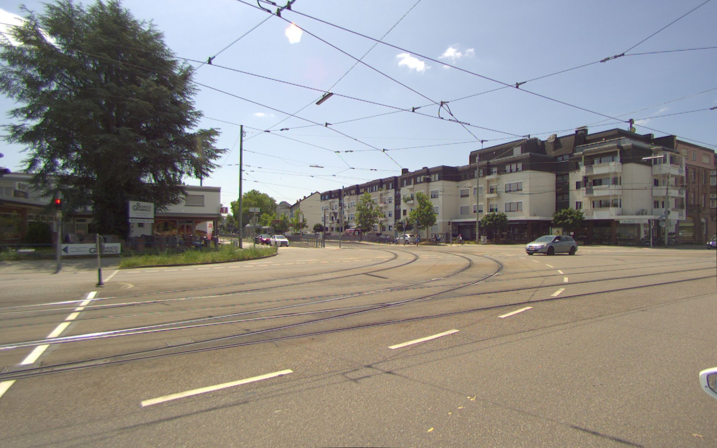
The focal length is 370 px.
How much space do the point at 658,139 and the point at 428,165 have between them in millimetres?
33499

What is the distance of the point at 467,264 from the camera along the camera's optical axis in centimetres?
1694

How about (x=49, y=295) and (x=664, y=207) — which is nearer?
(x=49, y=295)

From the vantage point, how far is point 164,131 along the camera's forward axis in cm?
2785

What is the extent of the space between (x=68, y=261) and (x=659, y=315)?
22.8 m

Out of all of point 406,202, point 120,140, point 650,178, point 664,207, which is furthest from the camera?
point 406,202

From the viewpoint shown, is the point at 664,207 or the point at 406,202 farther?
the point at 406,202

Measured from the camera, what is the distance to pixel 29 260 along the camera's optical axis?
57.9 ft

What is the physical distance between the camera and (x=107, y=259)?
62.4 feet

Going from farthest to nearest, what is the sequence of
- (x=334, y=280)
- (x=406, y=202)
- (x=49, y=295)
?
(x=406, y=202) → (x=334, y=280) → (x=49, y=295)

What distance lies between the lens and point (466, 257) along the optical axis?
21152mm

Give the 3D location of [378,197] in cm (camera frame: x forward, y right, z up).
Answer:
(7778, 371, 595)

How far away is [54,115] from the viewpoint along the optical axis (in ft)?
83.0

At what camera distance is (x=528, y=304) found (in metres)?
7.81

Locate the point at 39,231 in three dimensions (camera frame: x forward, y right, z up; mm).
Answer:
(25120, -21952, -289)

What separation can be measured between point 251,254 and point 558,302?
20704 mm

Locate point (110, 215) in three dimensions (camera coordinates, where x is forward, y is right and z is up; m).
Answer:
(28.61, -19.54, 0.85)

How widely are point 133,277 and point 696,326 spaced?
14.0 metres

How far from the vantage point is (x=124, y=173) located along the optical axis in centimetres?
2641

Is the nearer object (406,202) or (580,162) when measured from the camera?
(580,162)

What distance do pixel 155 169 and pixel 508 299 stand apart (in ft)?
90.0

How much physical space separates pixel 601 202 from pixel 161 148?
2233 inches

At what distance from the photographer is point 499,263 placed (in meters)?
17.9
